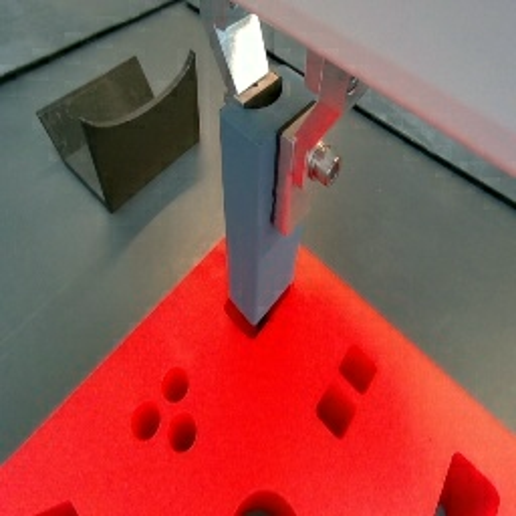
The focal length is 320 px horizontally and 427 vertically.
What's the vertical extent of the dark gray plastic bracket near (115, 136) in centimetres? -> 6.6cm
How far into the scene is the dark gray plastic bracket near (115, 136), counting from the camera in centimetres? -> 26.4cm
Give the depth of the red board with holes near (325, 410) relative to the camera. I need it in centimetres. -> 19.2cm
